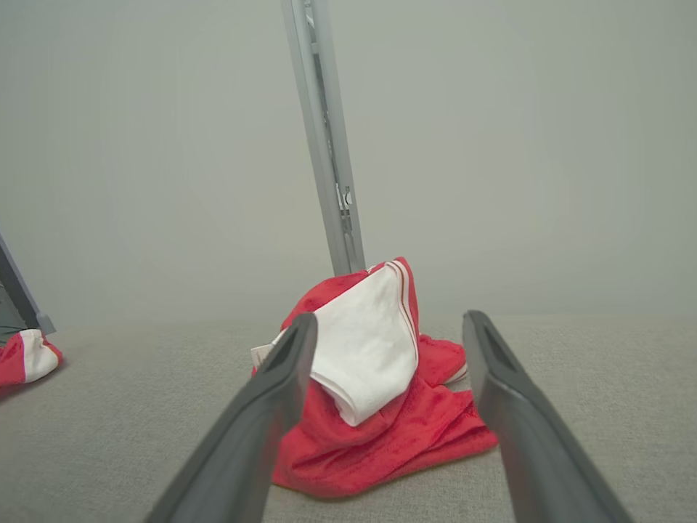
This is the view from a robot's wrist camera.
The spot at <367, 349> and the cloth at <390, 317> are 3.4 cm apart.
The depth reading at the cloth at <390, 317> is 26.8 cm.
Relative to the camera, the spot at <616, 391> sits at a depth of 26.1 cm.
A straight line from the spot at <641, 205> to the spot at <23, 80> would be 128.8 cm long.
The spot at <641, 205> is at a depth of 56.6 cm.
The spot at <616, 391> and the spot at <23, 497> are 46.6 cm apart.
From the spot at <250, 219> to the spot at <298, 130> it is 21.9 cm.
